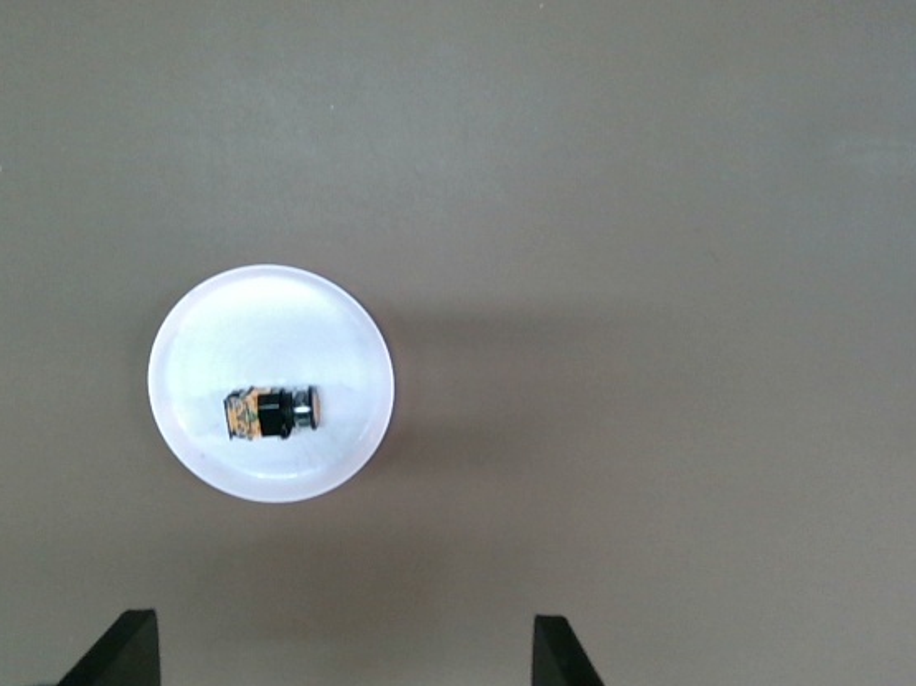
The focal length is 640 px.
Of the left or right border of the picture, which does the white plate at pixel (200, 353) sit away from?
right
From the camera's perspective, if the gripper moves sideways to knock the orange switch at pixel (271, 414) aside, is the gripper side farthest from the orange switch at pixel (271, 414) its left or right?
right
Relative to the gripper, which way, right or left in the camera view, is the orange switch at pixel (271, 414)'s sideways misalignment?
left
